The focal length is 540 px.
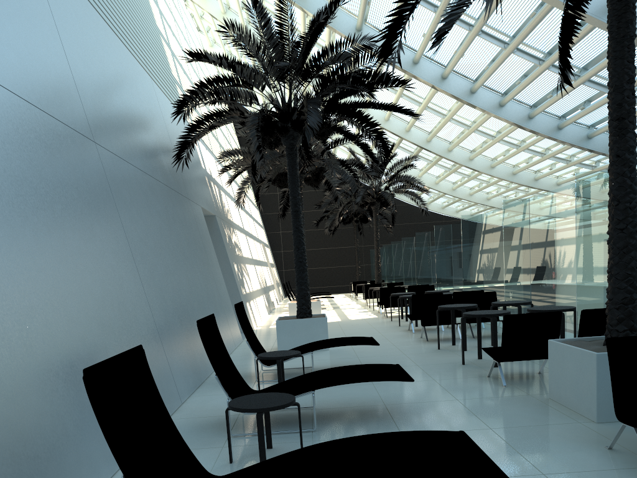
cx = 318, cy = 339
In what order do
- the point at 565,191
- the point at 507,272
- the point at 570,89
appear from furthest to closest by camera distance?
the point at 570,89 > the point at 507,272 > the point at 565,191

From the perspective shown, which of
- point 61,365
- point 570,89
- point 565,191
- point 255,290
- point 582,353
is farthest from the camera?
point 255,290

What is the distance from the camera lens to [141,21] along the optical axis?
11888 mm

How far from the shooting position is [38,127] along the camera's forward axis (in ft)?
16.2

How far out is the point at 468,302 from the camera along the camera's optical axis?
37.4 ft

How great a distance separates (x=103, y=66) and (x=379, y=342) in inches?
269

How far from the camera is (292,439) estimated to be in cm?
505

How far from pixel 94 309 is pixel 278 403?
2.01 m

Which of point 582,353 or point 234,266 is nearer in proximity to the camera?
point 582,353

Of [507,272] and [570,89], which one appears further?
[570,89]

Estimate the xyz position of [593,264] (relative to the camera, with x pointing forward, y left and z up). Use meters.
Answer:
(7.59, -3.84, 1.06)

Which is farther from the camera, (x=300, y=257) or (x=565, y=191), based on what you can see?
(x=300, y=257)

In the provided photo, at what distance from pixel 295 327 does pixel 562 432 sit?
6.41m

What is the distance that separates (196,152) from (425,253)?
848 cm

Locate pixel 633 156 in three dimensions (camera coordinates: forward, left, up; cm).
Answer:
(515, -299, 174)

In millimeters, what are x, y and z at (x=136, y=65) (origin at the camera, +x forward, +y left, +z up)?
(9993, 3352, 5052)

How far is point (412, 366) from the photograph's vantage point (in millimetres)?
8280

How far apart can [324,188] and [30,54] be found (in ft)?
100

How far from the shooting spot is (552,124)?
1636 cm

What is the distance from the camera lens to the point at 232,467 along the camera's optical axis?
443 cm

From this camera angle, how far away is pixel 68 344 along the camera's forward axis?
14.1 ft

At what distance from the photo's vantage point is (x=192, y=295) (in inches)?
358

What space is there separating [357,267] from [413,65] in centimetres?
1667
